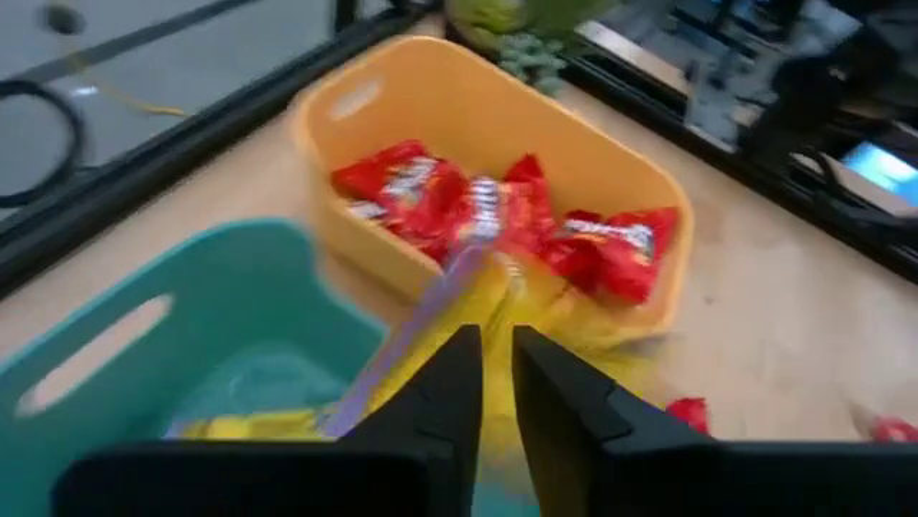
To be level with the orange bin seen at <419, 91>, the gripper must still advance 23.3 centimeters.
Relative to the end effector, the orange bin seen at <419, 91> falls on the left.
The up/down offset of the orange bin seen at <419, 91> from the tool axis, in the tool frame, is 5.8 centimeters up.
